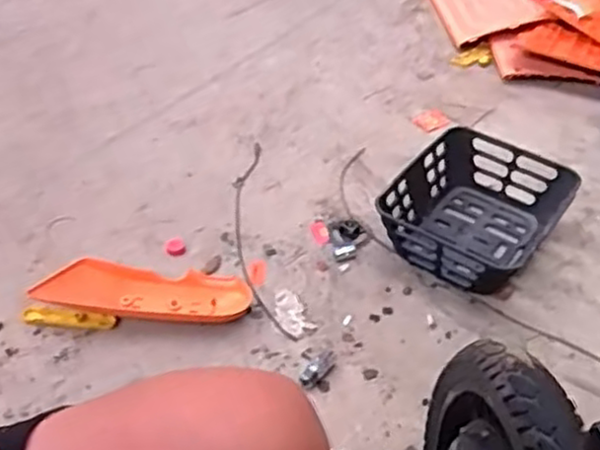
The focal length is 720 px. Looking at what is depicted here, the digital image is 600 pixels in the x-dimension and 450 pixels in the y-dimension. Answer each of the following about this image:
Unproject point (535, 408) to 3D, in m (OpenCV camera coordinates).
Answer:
(0.205, 0.159, 0.617)

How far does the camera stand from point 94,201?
58.87 inches

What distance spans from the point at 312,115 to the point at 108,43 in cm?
64.6

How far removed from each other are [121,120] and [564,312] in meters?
1.058

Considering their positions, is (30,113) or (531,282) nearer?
(531,282)

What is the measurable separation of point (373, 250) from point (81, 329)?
55.2 cm

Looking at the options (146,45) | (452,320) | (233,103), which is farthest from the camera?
(146,45)

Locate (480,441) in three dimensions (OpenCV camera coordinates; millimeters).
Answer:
(185, 223, 730)

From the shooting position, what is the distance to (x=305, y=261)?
136.8 cm

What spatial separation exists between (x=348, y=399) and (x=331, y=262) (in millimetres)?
313

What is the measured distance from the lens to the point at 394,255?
1.378 m

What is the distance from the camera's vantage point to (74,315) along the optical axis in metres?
1.234

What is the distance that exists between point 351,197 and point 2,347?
72.4 centimetres

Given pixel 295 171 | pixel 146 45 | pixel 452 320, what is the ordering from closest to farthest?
pixel 452 320 < pixel 295 171 < pixel 146 45

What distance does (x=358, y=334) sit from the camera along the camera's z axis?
122.4cm

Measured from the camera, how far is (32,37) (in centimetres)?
198.9

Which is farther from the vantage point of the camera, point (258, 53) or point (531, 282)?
point (258, 53)

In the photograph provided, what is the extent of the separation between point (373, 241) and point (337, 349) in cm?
28.8

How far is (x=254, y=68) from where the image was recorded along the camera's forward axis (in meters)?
1.911

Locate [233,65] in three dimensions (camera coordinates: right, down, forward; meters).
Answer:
(-0.173, -0.416, 1.925)

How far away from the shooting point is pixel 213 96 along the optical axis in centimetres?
181.9

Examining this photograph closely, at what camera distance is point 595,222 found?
1.482 m

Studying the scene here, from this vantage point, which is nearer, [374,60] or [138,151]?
[138,151]
